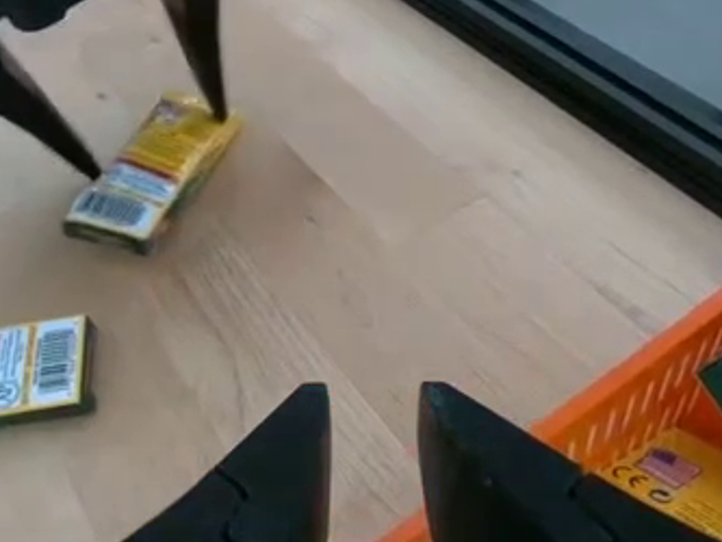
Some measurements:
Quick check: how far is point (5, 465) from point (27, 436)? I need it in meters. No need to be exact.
They're about 0.01 meters apart.

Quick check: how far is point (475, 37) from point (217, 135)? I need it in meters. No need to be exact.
They're about 0.14 meters apart.

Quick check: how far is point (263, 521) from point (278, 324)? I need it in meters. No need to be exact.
They're about 0.19 meters apart.

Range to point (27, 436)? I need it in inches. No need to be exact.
Roughly 9 inches from the viewpoint.

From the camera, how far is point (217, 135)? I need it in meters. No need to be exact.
Maybe 0.30 meters.

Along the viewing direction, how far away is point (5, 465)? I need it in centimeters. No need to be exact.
It's about 22 centimeters away.

